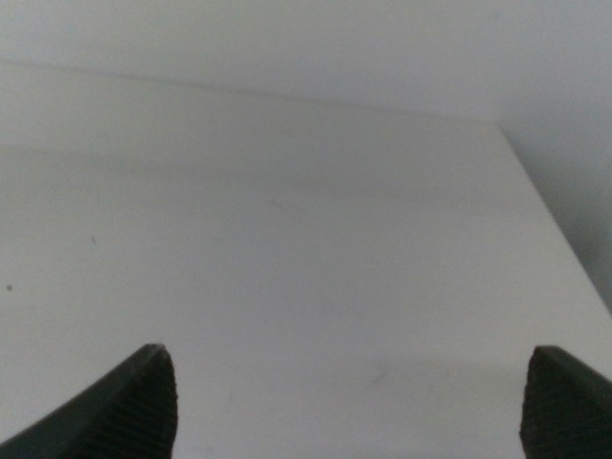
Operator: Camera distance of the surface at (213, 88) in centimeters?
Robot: 62.6 centimeters
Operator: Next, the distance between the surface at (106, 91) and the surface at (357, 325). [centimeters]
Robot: 39.3 centimeters
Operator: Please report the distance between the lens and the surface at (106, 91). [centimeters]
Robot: 58.7 centimeters
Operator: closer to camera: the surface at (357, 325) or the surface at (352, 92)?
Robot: the surface at (357, 325)
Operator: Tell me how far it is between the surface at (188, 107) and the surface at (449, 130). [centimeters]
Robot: 27.1 centimeters
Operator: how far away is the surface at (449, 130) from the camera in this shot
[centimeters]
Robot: 60.6 centimeters
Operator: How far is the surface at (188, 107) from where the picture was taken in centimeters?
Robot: 57.5 centimeters
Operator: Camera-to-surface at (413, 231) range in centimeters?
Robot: 43.0 centimeters
